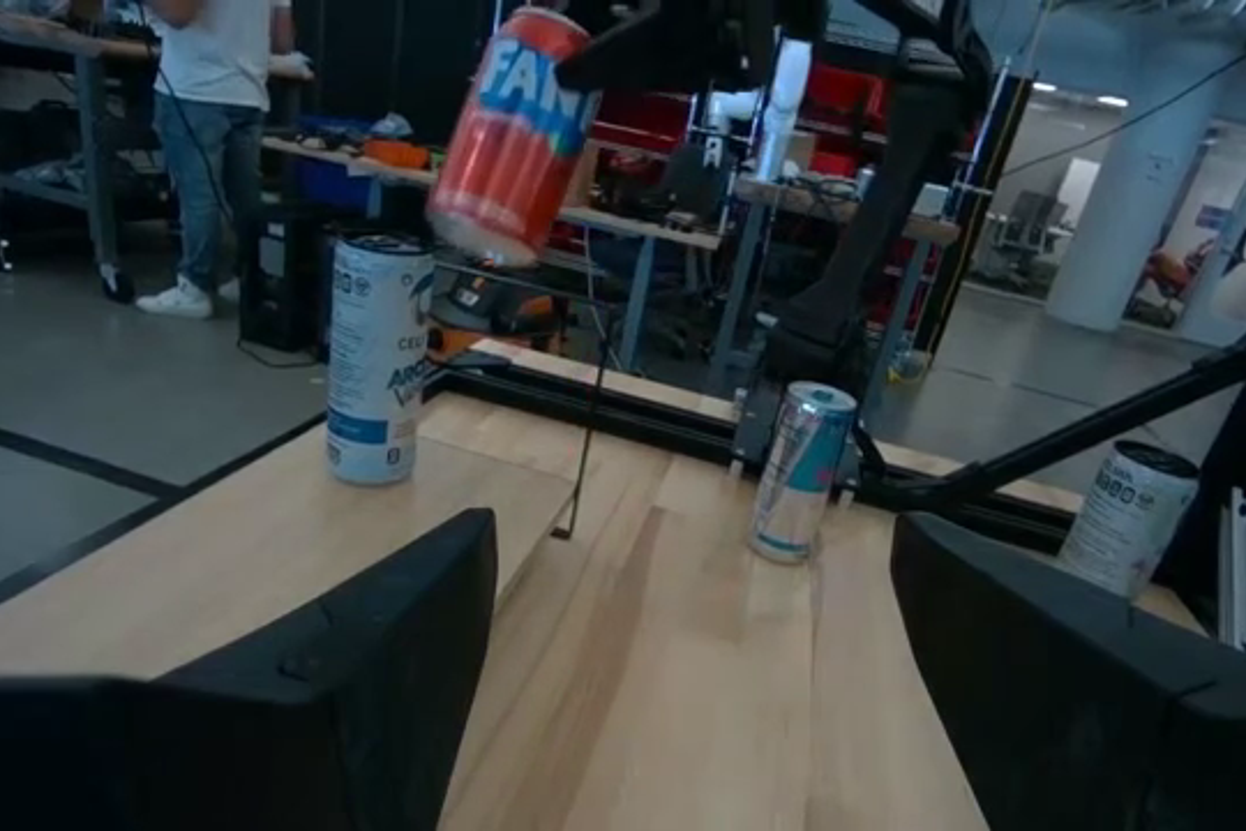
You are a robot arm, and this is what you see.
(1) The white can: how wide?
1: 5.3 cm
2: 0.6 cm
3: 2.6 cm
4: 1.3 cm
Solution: 1: 5.3 cm
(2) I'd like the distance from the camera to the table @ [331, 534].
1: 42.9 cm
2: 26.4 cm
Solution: 1: 42.9 cm
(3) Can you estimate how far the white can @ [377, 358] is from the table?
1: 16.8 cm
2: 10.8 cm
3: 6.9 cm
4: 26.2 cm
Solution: 2: 10.8 cm
